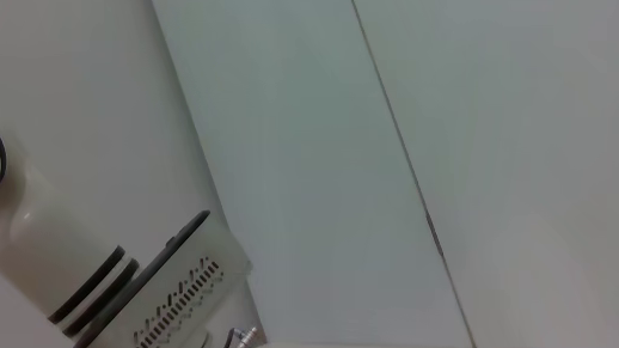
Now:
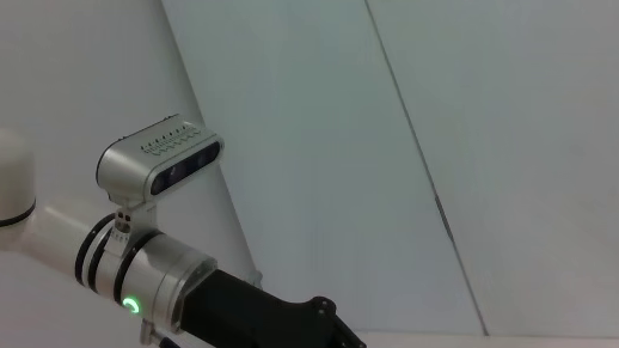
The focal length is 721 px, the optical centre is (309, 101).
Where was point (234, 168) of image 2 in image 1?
[228, 183]
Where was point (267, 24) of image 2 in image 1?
[262, 44]
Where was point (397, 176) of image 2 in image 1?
[389, 193]
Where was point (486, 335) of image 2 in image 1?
out of view
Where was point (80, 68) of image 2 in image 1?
[78, 86]
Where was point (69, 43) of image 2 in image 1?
[67, 61]
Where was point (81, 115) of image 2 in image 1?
[78, 132]
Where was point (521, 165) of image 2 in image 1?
[509, 184]
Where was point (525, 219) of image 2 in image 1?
[513, 236]
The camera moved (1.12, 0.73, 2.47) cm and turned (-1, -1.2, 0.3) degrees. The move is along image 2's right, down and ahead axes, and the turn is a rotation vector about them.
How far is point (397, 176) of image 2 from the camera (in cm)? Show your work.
Same point in image 1: (389, 193)
Lens distortion: small
Without the rotation = (389, 193) rotated by (1, 1.2, -0.3) degrees = (405, 180)
Disparity in x = 405 − 397 = 8 px, too small to triangulate
Depth by eye ≈ 80.3 cm
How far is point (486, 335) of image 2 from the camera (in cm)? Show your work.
Same point in image 1: out of view, so can't triangulate
Depth by eye ≈ 76.6 cm
